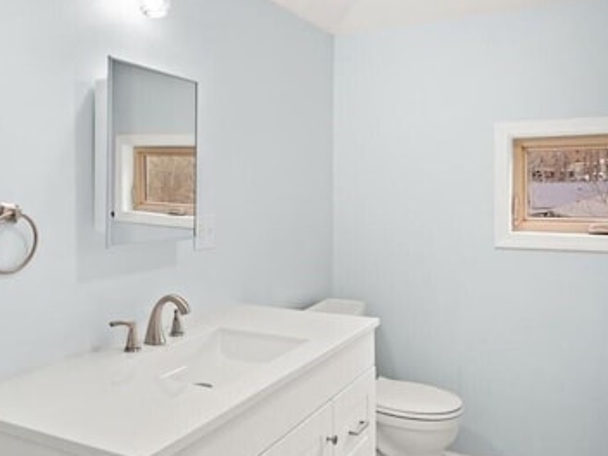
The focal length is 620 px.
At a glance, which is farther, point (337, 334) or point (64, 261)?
point (337, 334)

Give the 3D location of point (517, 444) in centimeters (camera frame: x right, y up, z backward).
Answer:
(97, -100, -303)

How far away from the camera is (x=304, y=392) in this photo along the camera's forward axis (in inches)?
69.7

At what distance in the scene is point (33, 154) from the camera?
5.15 feet

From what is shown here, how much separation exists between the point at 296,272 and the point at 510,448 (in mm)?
1282

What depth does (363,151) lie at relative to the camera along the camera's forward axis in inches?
128

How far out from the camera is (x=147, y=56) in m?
1.96

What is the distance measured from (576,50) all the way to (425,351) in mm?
1556

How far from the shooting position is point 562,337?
293cm

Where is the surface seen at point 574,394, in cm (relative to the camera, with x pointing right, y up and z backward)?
(119, -73, -292)

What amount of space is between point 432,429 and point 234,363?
39.4 inches

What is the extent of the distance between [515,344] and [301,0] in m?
1.86

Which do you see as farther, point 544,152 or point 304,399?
point 544,152

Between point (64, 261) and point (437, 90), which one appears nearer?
point (64, 261)

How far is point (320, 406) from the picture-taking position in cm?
188

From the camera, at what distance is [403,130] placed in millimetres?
3158

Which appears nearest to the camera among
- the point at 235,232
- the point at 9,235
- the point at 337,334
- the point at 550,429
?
the point at 9,235

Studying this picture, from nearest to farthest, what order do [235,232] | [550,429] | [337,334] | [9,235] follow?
1. [9,235]
2. [337,334]
3. [235,232]
4. [550,429]

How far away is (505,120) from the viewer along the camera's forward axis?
2.97m

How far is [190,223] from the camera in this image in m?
2.12

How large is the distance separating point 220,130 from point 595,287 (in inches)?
70.0

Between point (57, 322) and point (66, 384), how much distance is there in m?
0.24

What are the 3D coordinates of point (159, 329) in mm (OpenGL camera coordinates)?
(-445, -310, -1884)
